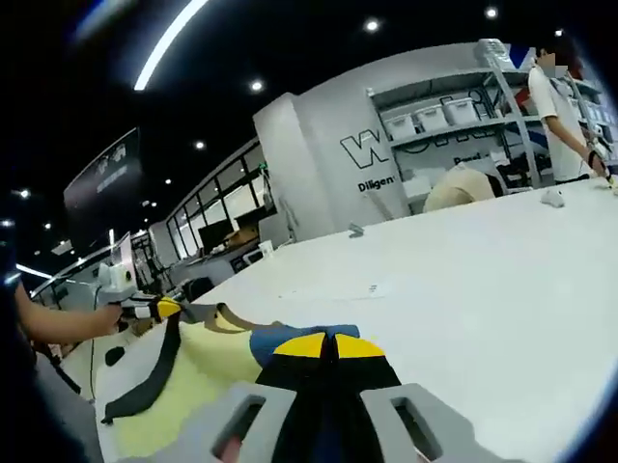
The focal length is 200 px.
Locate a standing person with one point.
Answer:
[560,106]

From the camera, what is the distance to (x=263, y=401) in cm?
5.4

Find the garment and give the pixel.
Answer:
[188,381]

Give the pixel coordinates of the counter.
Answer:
(463,299)

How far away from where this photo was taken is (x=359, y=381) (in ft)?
0.219

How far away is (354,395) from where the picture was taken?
58mm
